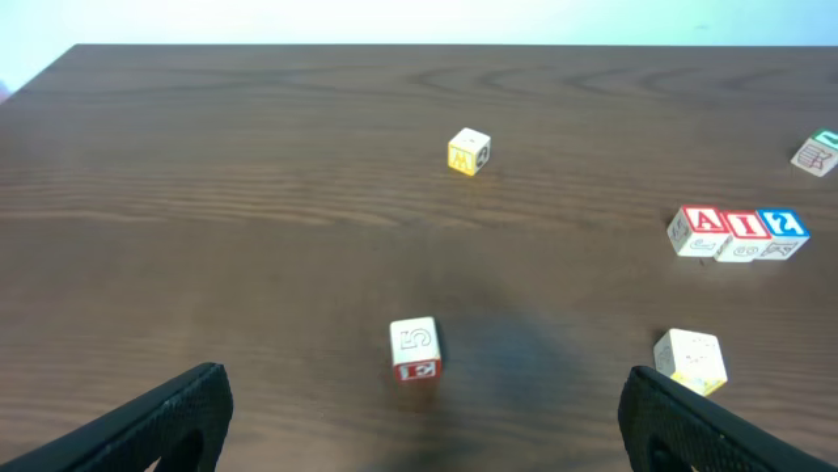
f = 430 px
Query: What's the z-distance of the block at (688, 352) from the camera? Roughly is fine.
Result: About 11 inches
Query: I need the distance between the fingertips and the cube at (414, 341). Roughly is fine.
Result: About 7 inches
